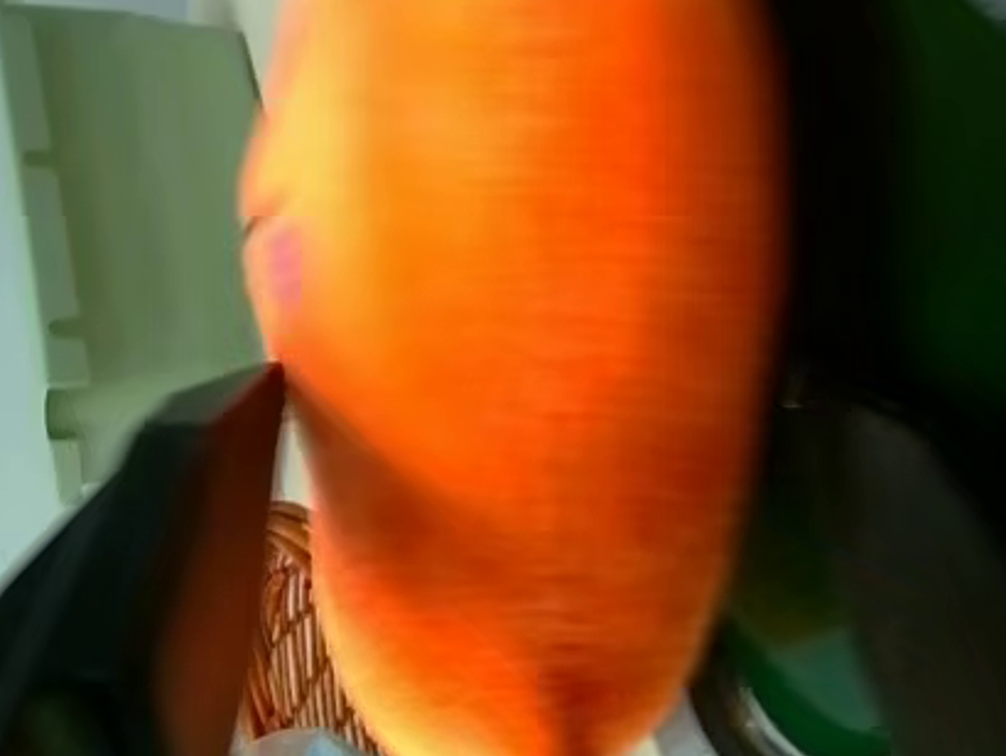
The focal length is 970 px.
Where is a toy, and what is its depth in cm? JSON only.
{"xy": [509, 308], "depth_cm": 8.1}
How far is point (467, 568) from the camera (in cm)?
8.5
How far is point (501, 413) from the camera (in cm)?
8.2
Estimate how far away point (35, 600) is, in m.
0.067
